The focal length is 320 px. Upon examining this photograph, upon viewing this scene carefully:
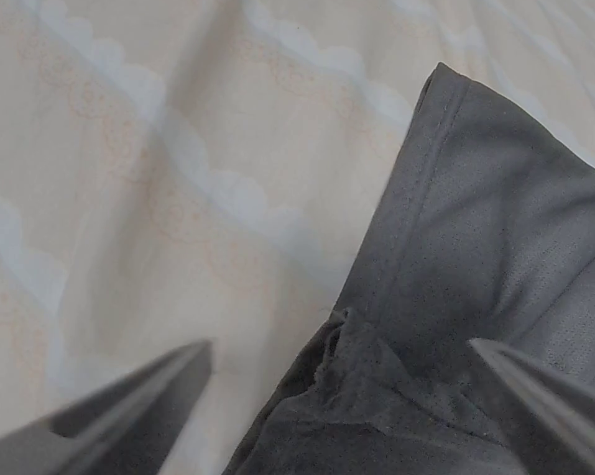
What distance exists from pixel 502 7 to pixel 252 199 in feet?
0.755

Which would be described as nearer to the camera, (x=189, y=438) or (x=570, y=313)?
(x=189, y=438)

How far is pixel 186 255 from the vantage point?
0.357 feet

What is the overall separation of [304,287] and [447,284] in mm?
53

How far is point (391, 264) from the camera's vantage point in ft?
0.373

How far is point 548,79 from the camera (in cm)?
15.9

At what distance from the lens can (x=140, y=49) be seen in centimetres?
12.3

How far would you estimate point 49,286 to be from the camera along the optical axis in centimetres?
9.9

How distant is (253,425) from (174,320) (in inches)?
1.71

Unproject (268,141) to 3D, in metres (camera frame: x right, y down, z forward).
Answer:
(-0.012, -0.037, 0.122)

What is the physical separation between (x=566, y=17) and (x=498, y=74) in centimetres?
16.8

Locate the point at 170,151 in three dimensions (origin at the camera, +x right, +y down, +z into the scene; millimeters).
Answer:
(-47, -30, 111)

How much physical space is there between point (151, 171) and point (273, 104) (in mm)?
56

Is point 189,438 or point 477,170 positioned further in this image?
point 477,170

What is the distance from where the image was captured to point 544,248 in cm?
12.3

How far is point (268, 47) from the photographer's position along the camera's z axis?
13.1cm

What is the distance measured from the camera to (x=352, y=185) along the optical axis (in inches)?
4.84

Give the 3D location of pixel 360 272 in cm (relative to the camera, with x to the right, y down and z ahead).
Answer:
(2.2, 1.3, 11.4)

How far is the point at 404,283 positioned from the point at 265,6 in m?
0.145

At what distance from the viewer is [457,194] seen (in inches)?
4.75
